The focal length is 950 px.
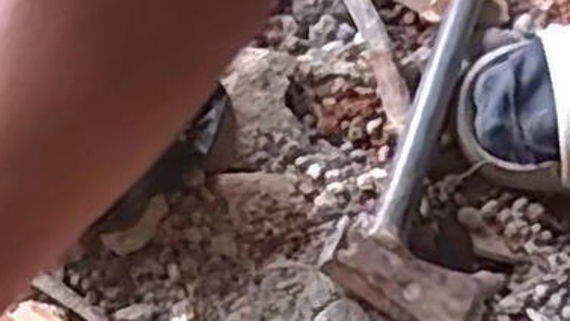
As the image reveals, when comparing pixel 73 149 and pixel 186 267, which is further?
pixel 186 267

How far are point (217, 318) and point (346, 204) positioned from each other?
0.108 meters

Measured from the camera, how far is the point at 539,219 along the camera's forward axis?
60.6 cm

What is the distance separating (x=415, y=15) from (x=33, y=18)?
46.1 centimetres

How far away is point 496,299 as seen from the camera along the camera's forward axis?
57.5 centimetres

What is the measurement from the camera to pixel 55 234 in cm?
28.0

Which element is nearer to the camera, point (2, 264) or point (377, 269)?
point (2, 264)

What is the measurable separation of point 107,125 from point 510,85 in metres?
0.396

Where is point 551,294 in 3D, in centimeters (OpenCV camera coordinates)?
(15.5, 7.8, 58.2)

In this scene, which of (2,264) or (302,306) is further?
(302,306)

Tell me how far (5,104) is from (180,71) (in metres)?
0.057

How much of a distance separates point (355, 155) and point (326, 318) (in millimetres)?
127

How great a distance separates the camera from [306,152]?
0.603 metres

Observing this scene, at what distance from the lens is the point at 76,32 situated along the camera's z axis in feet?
0.844

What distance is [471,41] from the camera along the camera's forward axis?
25.43 inches

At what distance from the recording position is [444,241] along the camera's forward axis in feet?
1.907

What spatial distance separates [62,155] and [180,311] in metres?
0.267

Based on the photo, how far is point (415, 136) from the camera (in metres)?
0.577

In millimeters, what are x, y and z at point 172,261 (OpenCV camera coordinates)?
(-63, 57, 535)

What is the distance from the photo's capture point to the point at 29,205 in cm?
26.5

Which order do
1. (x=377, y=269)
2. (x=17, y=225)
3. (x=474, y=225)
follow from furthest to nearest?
(x=474, y=225) > (x=377, y=269) > (x=17, y=225)

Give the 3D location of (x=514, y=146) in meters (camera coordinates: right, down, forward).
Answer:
(0.140, -0.009, 0.601)

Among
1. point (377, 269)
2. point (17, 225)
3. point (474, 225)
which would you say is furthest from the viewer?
point (474, 225)
